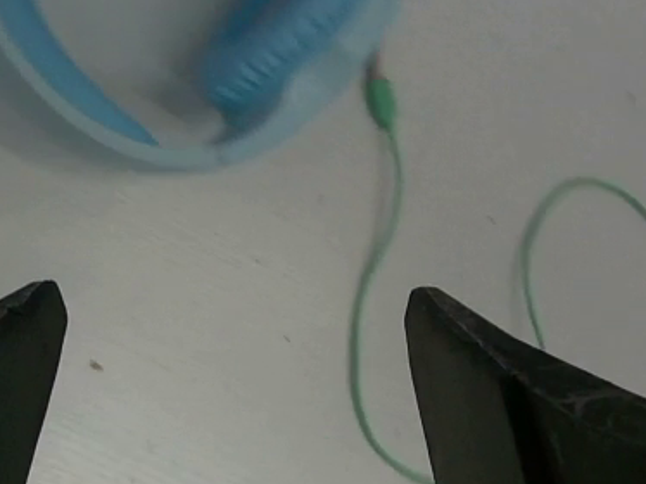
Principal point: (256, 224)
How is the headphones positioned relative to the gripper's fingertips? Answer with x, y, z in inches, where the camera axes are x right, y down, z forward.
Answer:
(0.9, -3.8, 5.6)
